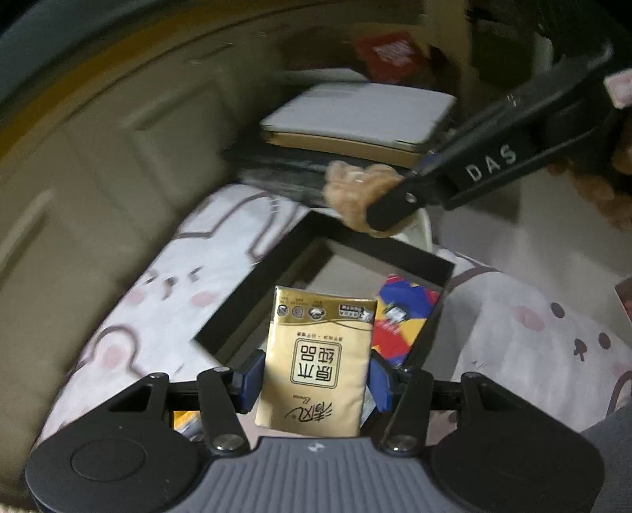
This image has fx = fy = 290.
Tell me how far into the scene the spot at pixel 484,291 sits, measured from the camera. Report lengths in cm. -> 32.6 centimetres.
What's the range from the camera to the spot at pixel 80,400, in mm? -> 324 millimetres.
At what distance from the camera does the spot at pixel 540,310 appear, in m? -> 0.297 metres.
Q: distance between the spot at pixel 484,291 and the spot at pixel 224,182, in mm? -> 458 millimetres.
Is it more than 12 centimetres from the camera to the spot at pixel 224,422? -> No.
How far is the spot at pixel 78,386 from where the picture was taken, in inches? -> 13.2 inches.
